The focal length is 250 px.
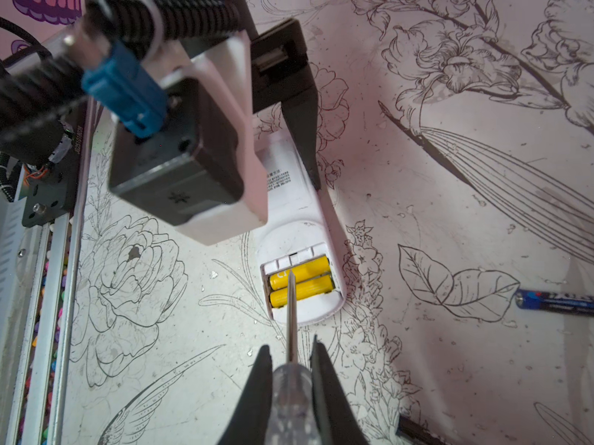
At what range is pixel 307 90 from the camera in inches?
5.38

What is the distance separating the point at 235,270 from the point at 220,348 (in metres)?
0.053

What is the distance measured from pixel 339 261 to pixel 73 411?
246mm

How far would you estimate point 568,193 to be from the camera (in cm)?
15.6

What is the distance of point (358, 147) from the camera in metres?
0.206

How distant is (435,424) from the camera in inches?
5.52

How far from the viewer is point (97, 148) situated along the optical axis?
31.1 cm

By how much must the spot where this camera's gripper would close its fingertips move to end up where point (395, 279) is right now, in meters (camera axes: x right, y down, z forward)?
(0.068, -0.013, 0.072)

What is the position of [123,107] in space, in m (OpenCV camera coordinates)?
(-0.048, -0.030, 0.067)

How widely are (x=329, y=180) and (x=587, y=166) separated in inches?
6.21

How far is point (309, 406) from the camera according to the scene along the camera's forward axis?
66 mm

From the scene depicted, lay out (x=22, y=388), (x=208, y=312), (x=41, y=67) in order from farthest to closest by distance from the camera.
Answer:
1. (x=22, y=388)
2. (x=208, y=312)
3. (x=41, y=67)

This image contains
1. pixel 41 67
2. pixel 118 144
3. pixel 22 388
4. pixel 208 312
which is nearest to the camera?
pixel 41 67

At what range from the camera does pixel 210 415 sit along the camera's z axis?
173 mm

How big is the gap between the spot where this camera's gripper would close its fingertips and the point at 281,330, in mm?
86

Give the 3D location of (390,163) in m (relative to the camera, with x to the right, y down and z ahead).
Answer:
(0.071, -0.043, 0.194)

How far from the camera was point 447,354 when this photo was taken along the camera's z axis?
0.486 feet

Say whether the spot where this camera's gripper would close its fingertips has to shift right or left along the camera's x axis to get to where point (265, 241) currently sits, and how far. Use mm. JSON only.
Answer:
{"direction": "left", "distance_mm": 20}

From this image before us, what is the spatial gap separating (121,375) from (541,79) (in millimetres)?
381

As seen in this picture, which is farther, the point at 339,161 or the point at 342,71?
the point at 342,71

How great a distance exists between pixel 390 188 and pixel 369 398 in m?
0.129

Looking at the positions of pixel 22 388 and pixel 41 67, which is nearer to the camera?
pixel 41 67

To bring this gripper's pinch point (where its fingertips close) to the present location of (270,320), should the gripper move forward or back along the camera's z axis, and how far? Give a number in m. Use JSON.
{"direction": "forward", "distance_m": 0.086}

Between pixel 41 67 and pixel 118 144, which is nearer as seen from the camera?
pixel 41 67

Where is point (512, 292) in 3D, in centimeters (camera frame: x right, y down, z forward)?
(12.3, 3.8, 14.9)

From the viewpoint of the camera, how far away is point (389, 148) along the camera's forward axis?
0.650ft

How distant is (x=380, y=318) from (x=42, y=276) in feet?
1.139
